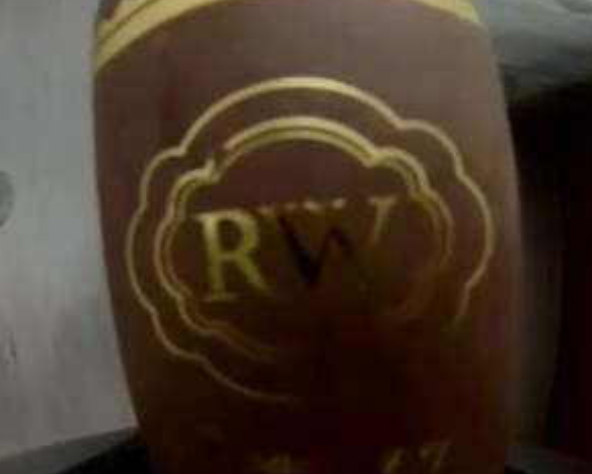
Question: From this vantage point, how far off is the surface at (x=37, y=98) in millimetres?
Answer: 191 millimetres.

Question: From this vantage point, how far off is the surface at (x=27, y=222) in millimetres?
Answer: 190 millimetres.

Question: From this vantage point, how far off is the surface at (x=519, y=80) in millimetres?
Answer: 120 millimetres.

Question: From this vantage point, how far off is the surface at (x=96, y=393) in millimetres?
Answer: 187 millimetres.

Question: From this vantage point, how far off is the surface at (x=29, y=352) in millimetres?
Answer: 189 millimetres.

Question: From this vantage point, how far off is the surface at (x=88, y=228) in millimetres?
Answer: 189 millimetres.

